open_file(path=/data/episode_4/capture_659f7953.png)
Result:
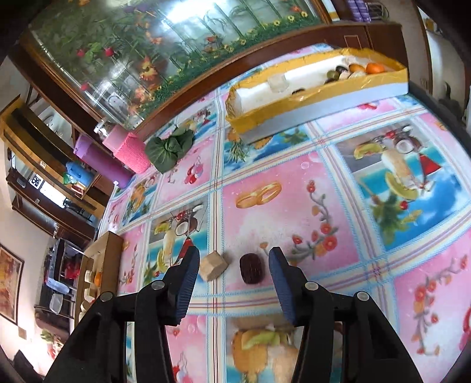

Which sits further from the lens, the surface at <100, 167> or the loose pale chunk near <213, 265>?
The surface at <100, 167>
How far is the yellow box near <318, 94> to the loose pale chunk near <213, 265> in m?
0.222 m
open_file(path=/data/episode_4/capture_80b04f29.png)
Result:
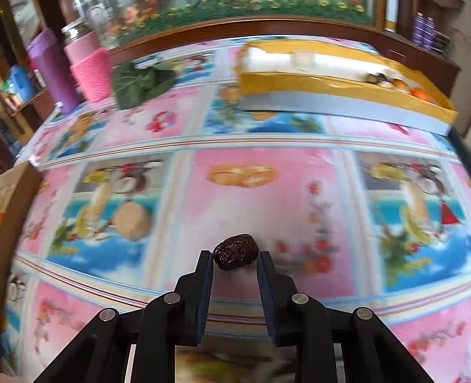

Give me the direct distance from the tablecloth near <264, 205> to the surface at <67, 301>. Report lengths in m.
0.183 m
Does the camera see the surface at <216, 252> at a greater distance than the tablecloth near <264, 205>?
No
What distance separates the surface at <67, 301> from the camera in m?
0.120 m
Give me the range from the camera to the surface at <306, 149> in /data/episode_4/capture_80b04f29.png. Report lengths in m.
0.183 m
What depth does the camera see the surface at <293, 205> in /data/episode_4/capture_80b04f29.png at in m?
0.151 m
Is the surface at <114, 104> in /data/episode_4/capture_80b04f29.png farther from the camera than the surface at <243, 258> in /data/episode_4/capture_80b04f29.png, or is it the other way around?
The surface at <114, 104> in /data/episode_4/capture_80b04f29.png
